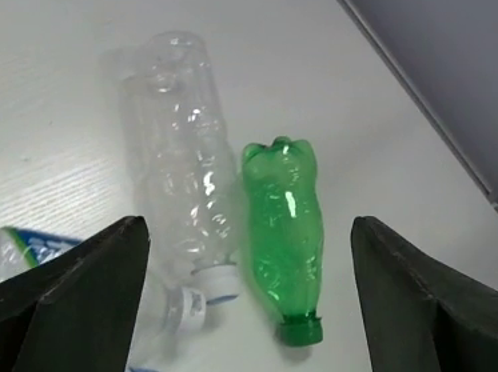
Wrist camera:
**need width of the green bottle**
5.9 cm

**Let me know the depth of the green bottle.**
40.1 cm

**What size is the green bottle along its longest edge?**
15.7 cm

